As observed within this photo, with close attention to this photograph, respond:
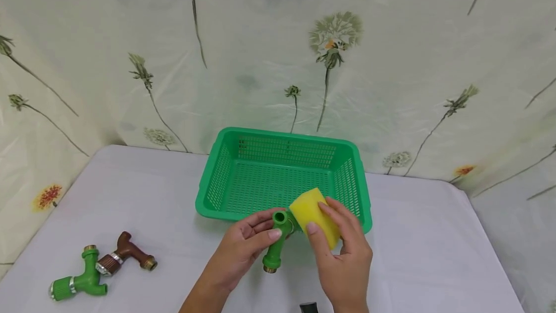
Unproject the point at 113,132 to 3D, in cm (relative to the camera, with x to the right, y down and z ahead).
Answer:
(-42.6, -6.8, 61.6)

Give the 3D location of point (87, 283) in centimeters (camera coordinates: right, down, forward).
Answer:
(-33.8, 24.9, 41.8)

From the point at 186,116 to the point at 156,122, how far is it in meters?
0.077

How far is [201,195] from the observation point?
47.7cm

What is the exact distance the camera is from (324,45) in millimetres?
429

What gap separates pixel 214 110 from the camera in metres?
0.564

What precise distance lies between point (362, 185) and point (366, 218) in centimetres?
8.3

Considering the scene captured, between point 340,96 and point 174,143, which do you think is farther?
point 174,143

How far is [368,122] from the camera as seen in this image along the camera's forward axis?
0.556 meters

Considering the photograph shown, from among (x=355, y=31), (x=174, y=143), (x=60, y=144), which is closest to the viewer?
(x=355, y=31)

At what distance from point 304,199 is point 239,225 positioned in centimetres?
11.2

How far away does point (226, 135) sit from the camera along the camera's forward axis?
59.2 cm

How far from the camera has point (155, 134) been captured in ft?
1.980

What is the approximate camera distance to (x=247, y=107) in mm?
560

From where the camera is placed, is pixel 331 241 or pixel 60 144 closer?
pixel 331 241

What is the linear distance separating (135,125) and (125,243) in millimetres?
300

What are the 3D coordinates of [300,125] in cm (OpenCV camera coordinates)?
(5.3, -8.2, 60.2)

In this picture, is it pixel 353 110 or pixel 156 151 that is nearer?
pixel 353 110

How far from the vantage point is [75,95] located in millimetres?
504

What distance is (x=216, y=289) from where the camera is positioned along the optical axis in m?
0.333

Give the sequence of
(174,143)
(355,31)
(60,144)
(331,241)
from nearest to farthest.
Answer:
(331,241), (355,31), (60,144), (174,143)

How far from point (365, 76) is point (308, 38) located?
0.437 ft

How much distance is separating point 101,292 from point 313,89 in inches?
22.81
